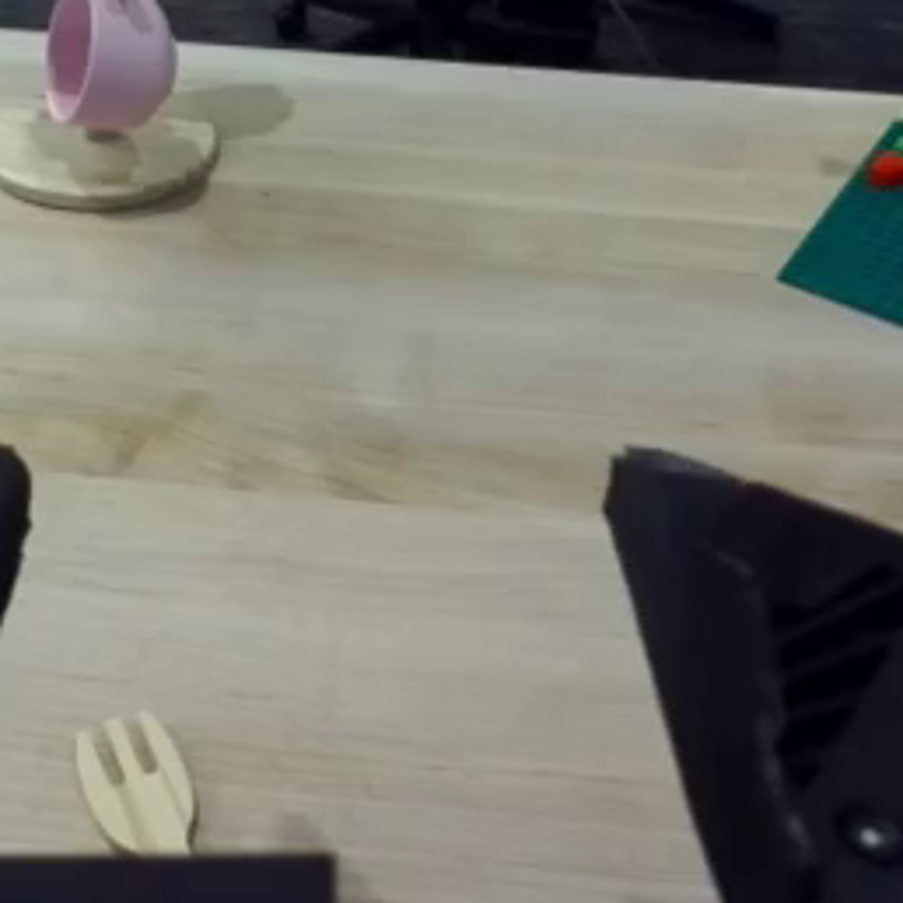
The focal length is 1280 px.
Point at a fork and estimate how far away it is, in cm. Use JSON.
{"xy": [138, 789], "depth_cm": 31.5}
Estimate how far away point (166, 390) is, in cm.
43.8
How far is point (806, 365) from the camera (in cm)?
46.1
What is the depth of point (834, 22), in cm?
267.1
